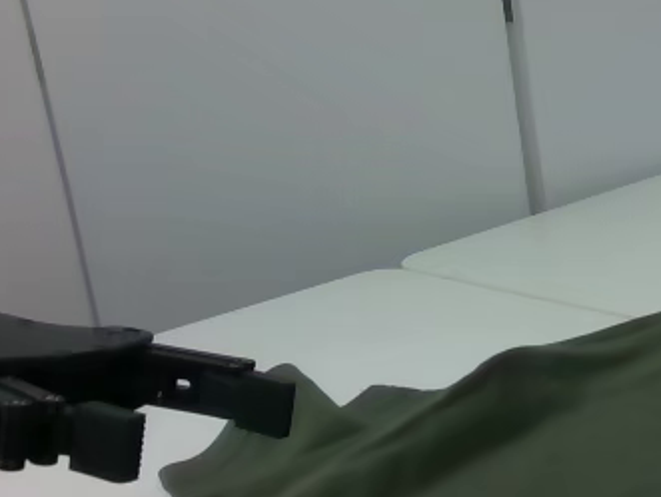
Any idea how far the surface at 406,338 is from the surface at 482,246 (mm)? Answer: About 233 mm.
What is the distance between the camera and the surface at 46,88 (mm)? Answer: About 877 mm.
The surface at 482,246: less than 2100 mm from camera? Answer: Yes.
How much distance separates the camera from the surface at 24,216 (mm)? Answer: About 885 mm.
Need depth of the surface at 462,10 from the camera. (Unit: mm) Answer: About 1020 mm.
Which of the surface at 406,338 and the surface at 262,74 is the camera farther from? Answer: The surface at 262,74.
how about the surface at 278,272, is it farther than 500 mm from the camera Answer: Yes.
